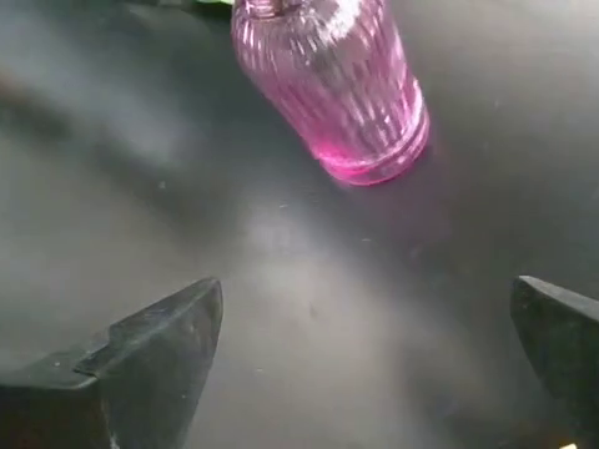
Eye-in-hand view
In the actual world, the spot at pixel column 533, row 230 is how far from the spot at pixel column 488, row 302?
=> 0.040 meters or so.
In the actual world, the spot at pixel column 341, row 216 is how far from the spot at pixel column 487, row 55?
=> 0.121 meters or so.
In the actual world, the spot at pixel column 243, row 243 is how far from the spot at pixel column 205, row 412?
=> 0.094 meters or so.
